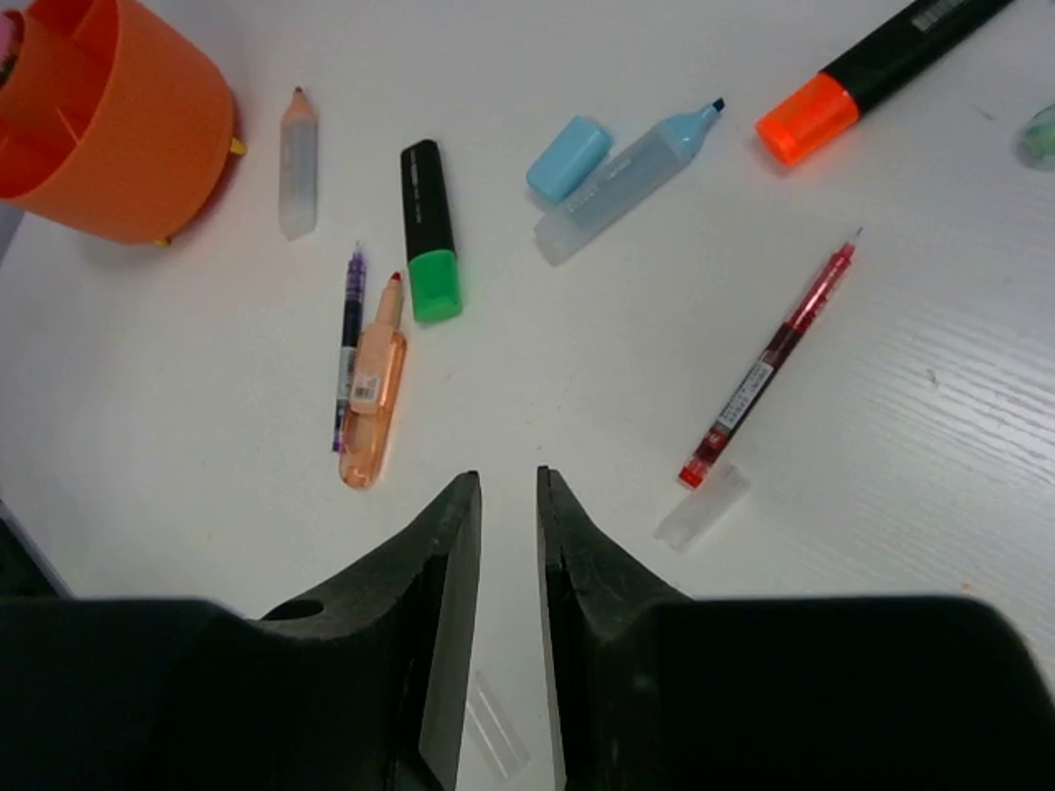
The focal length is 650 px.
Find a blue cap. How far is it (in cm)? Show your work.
Position in the image: (569, 157)
Edges: (536, 197), (600, 125)
Size in pixels = √((600 - 536)² + (197 - 125)²) = 96 px
True size ≈ 4.4 cm
Depth = focal length × true size / size in pixels = 650 × 4.4 / 96 = 29.8 cm
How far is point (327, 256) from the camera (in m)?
0.39
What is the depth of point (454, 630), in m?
0.10
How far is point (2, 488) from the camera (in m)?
0.49
